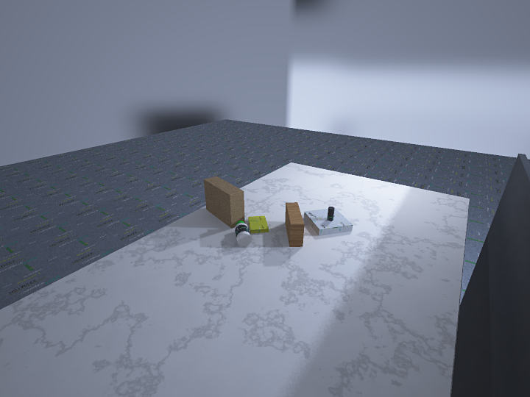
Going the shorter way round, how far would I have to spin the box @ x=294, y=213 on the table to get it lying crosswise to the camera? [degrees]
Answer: 88
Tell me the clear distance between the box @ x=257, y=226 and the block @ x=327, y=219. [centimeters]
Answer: 14.3
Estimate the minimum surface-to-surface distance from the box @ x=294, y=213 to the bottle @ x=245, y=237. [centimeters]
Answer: 11.6
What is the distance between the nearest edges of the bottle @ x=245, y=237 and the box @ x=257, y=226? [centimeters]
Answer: 0.9
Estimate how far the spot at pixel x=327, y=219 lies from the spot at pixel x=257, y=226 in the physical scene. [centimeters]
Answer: 24.2
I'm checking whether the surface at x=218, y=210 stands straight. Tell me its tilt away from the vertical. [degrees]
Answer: 0
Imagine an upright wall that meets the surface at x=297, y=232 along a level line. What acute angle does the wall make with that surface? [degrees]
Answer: 0
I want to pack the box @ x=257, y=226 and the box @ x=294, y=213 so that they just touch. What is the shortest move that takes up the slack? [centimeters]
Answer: 6.0
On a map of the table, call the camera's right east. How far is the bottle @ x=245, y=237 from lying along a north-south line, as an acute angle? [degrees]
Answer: 12
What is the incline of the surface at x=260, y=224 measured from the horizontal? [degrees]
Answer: 0
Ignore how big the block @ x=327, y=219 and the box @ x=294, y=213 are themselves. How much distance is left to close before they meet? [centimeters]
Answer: 3.9
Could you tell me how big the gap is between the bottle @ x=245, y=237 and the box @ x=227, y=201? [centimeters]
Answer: 2.1
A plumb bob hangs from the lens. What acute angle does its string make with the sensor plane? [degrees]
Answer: 25
